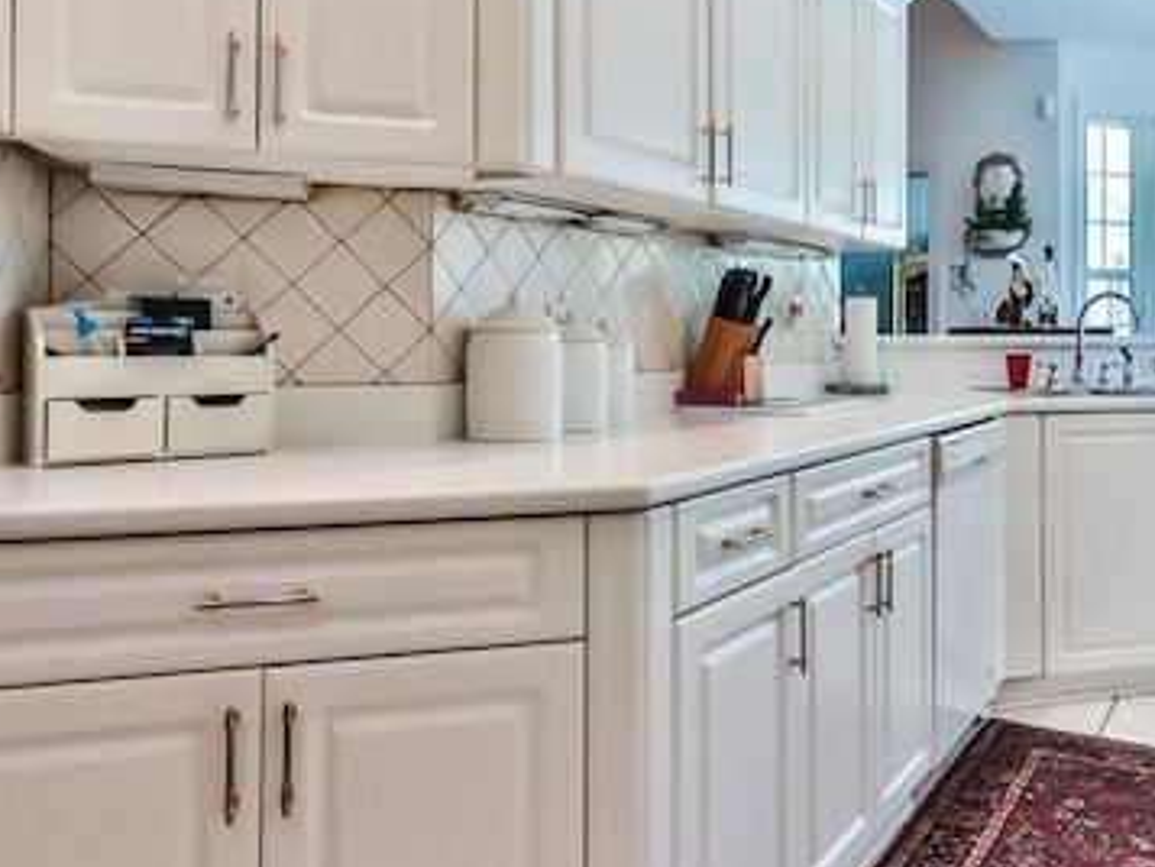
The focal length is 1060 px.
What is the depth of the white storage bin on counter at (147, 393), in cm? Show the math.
Endpoints: (22, 384), (276, 384)
True size ≈ 38.6 cm
Size in pixels = 276 - 22 = 254 px
Depth = focal length × true size / size in pixels = 1060 × 38.6 / 254 = 161.1 cm
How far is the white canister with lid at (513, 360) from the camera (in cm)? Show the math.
Endpoints: (515, 294), (515, 443)
True size ≈ 27.1 cm
Size in pixels = 443 - 294 = 149 px
Depth = focal length × true size / size in pixels = 1060 × 27.1 / 149 = 192.8 cm
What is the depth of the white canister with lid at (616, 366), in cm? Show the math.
Endpoints: (606, 316), (618, 427)
True size ≈ 24.3 cm
Size in pixels = √((618 - 606)² + (427 - 316)²) = 112 px
Depth = focal length × true size / size in pixels = 1060 × 24.3 / 112 = 230.0 cm
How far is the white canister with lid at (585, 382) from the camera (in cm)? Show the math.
Endpoints: (581, 319), (582, 434)
True size ≈ 23.0 cm
Size in pixels = √((582 - 581)² + (434 - 319)²) = 115 px
Depth = focal length × true size / size in pixels = 1060 × 23.0 / 115 = 212.0 cm
